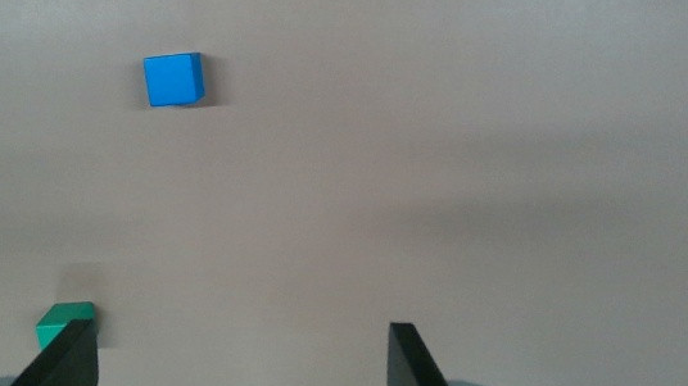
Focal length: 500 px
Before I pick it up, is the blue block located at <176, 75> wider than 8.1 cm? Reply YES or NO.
NO
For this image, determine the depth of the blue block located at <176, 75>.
Roughly 0.494 m.
